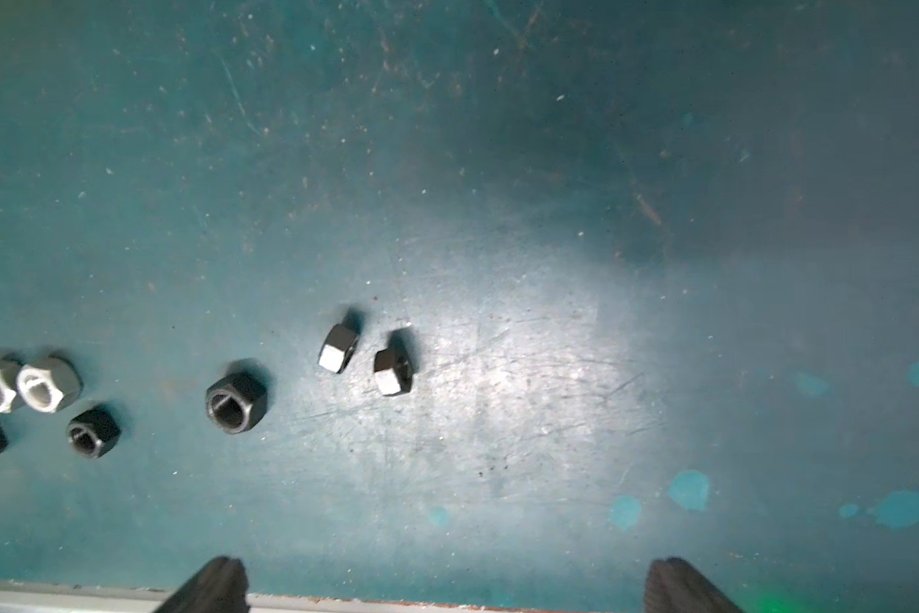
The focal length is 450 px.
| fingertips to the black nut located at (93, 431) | 223 mm |
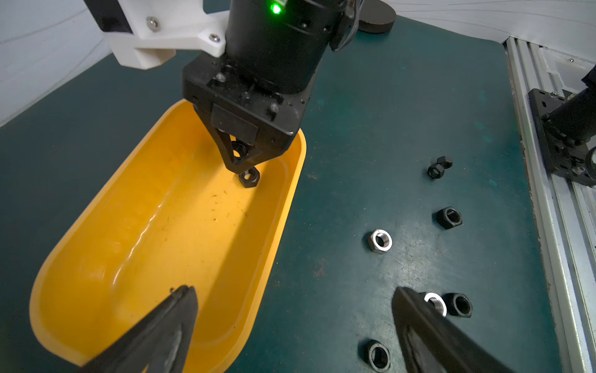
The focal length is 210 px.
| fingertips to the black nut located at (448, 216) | 268 mm |
